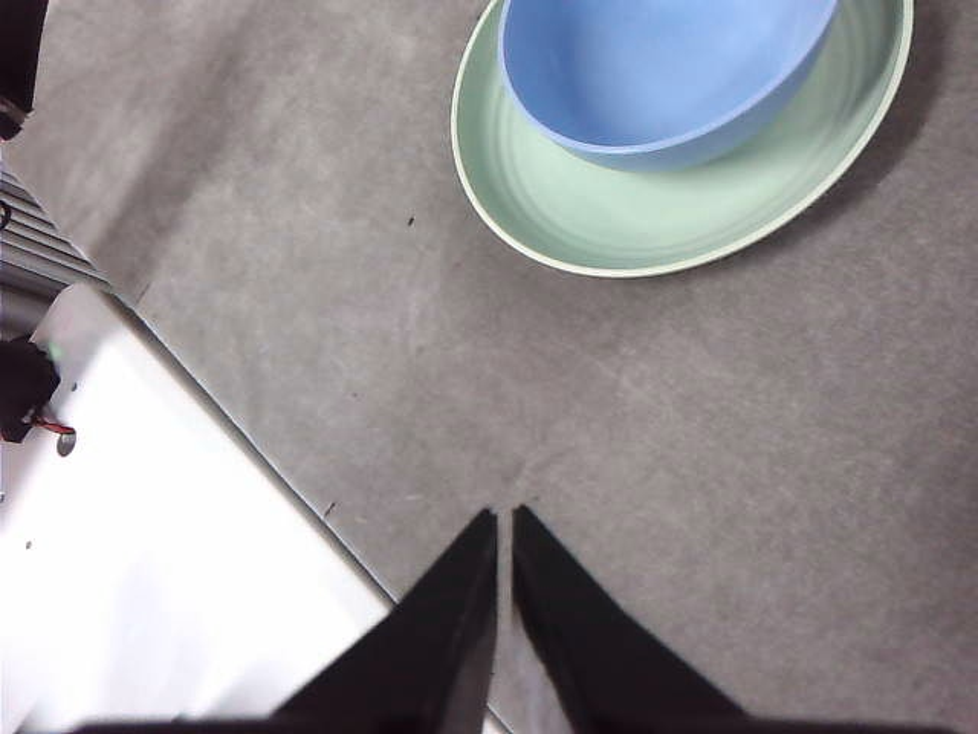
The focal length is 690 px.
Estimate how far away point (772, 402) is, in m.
0.268
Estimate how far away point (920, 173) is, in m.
0.265
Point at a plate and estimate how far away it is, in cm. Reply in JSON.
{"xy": [582, 217], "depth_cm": 32.2}
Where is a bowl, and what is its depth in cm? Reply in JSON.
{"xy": [644, 84], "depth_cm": 32.4}
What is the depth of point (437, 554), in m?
0.319
